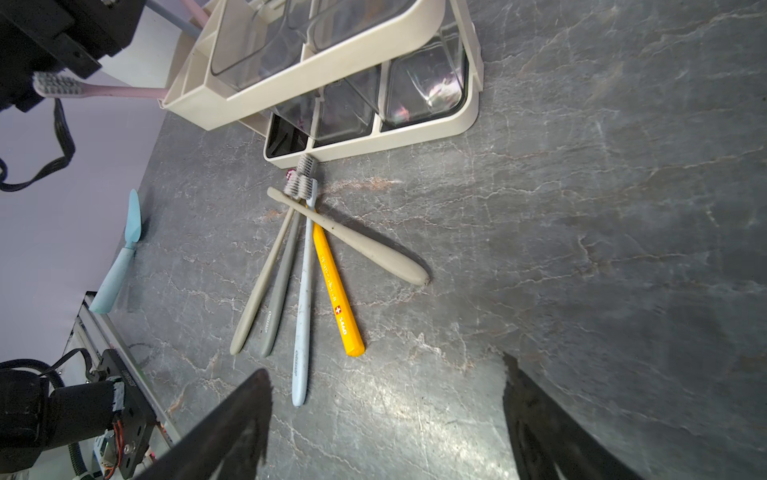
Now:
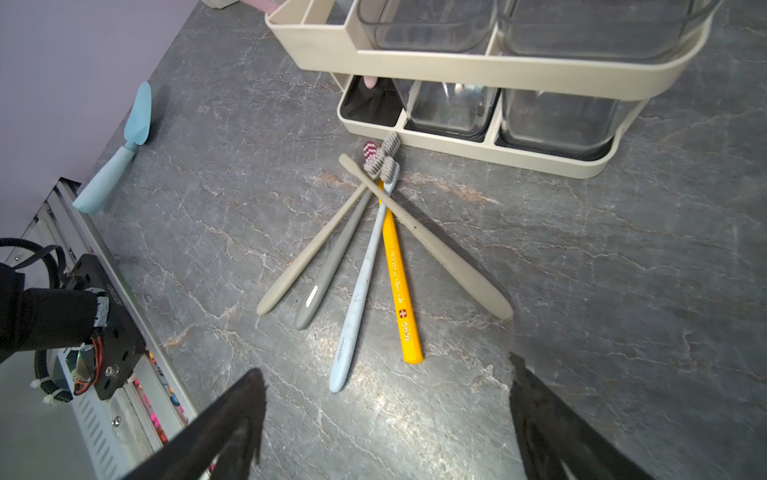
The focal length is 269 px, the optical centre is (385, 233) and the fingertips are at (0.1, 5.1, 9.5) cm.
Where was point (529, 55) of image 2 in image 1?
[329, 46]
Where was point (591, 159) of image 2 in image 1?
[455, 112]
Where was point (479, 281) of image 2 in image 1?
[394, 256]
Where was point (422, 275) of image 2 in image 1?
[353, 269]
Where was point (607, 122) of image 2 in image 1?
[454, 76]
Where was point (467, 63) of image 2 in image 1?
[293, 73]
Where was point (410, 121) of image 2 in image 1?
[315, 140]
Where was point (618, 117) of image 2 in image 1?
[461, 68]
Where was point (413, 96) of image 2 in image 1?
[316, 118]
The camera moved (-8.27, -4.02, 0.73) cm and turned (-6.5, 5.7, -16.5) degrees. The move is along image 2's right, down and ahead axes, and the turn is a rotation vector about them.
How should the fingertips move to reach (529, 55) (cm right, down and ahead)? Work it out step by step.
Same point in image 1: (329, 46)
Lens distortion: small
Without the rotation = (329, 46) rotated by (6.5, -5.7, 16.5) degrees = (361, -20)
Disparity in x = 361 - 529 = -168 px
Pixels from centre = 361 - 385 = -24 px
Depth = (focal length · move right - pixels from centre · move ahead) / disparity = (269 · (-8.27) - (-24) · 0.73) / (-168) = (-2224.63 - (-17.52)) / (-168) = -2207.11 / (-168) = 13.1 cm
Right of the camera ≈ 7.0 cm
Down from the camera ≈ -8.1 cm
From the fingertips = (right, down, depth) - fingertips = (7.0, -8.1, 13.1) - (0.1, 5.1, 9.5) = (6.9, -13.2, 3.6) cm
If I closed now, would that point be between the fingertips? no
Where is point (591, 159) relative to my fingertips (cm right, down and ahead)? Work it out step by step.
Same point in image 1: (455, 112)
Lens distortion: small
Without the rotation = (455, 112) rotated by (6.5, -5.7, 16.5) degrees = (467, 100)
Disparity in x = 467 - 591 = -124 px
Pixels from centre = 467 - 385 = 82 px
Depth = (focal length · move right - pixels from centre · move ahead) / disparity = (269 · (-8.27) - 82 · 0.73) / (-124) = (-2224.63 - 59.86) / (-124) = -2284.49 / (-124) = 18.4 cm
Right of the camera ≈ 14.1 cm
Down from the camera ≈ -4.7 cm
From the fingertips = (right, down, depth) - fingertips = (14.1, -4.7, 18.4) - (0.1, 5.1, 9.5) = (14.0, -9.8, 8.9) cm
If I closed now, would that point be between the fingertips? no
